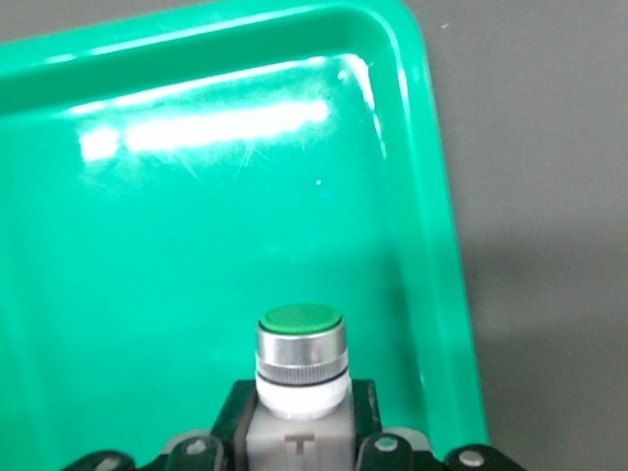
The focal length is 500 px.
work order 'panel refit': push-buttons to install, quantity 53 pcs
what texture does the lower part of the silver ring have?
fine vertical ridges

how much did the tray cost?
can't tell from the photo

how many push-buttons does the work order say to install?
the work order says to install 53 pcs.

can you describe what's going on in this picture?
a gripper at the bottom of the view is by a push-button with a green top, a silver ring and a white body. behind it is a shiny green tray with a rounded corner, sitting on a plain grey surface. bright light is reflecting off the tray.

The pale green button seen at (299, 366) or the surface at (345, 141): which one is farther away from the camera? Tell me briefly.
The more distant is the surface at (345, 141).

